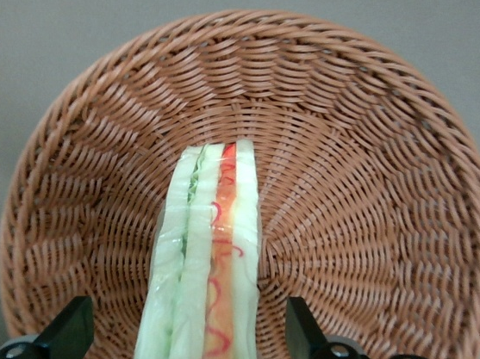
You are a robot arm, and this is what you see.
How far should the hand move laterally to line up with the sandwich located at (207, 278)? No need to be exact. Answer in a sentence. Compared with the fingertips, the sandwich located at (207, 278) sits off to the side by 8 mm to the right.
Should the arm shift up or down, in the image from its camera, to be aimed at the sandwich located at (207, 278)? Answer in a sentence. Going by the hand-eye camera, the hand must shift toward the sandwich located at (207, 278) up.
